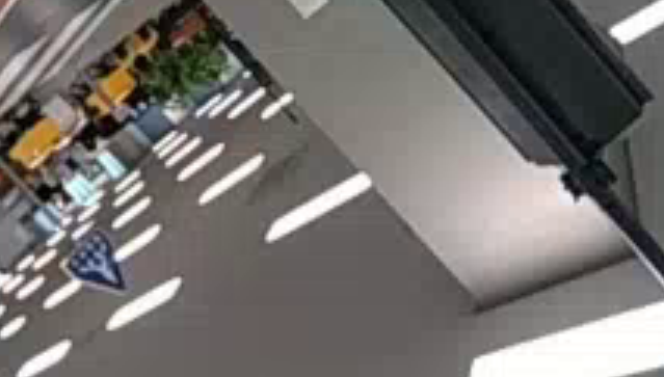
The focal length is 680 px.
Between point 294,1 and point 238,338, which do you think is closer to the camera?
point 294,1

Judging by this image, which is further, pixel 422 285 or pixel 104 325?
pixel 104 325

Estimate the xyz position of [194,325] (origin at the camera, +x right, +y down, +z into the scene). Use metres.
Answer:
(-1.071, 1.061, 5.231)

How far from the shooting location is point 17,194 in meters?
9.075

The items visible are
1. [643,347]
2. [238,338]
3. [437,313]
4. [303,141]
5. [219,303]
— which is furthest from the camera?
[303,141]

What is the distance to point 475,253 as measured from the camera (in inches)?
116.88

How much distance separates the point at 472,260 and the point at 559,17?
1482 mm

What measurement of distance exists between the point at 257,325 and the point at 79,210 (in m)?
6.820

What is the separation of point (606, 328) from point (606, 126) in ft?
3.308

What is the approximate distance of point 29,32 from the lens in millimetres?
5065

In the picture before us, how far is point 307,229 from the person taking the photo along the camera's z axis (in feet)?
17.331

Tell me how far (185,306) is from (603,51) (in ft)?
15.186

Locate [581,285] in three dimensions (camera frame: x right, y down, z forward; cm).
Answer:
(93.5, 36.2, 280.7)

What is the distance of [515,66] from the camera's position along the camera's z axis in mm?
1692

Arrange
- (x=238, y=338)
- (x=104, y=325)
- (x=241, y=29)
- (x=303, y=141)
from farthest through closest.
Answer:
1. (x=303, y=141)
2. (x=104, y=325)
3. (x=238, y=338)
4. (x=241, y=29)

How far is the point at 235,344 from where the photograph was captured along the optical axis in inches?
176.62

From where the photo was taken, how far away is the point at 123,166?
35.778 ft

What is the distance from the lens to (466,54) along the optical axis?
1.746 meters

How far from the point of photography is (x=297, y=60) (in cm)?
266.6

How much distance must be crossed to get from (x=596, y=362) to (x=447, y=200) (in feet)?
2.565

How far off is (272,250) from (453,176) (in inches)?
111.26

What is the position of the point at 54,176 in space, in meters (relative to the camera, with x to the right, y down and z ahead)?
(-4.253, -0.173, 9.876)
